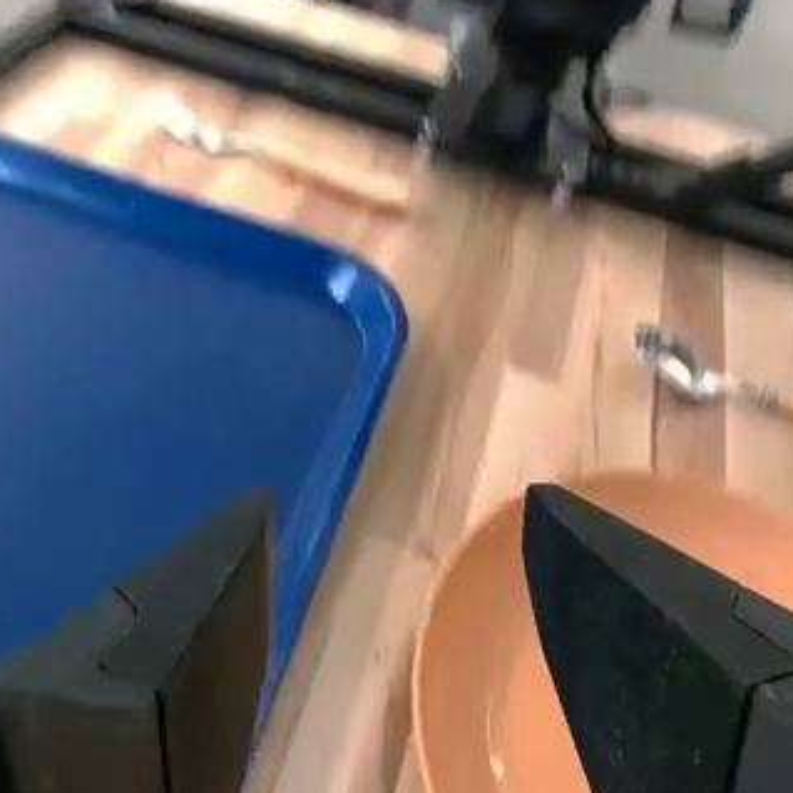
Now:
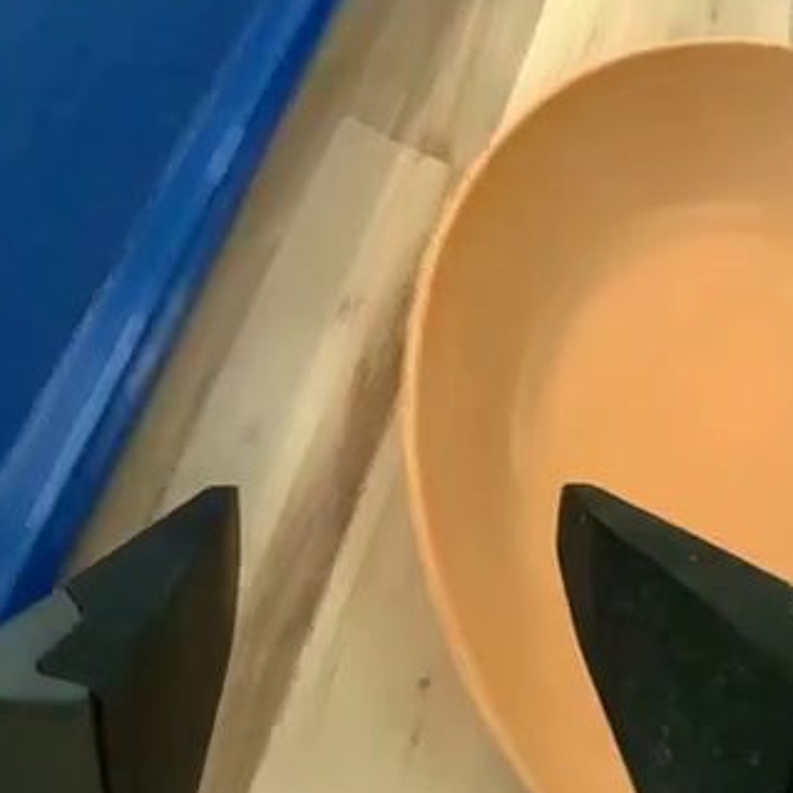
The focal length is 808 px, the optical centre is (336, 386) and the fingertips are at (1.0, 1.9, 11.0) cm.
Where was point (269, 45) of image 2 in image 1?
[327, 483]
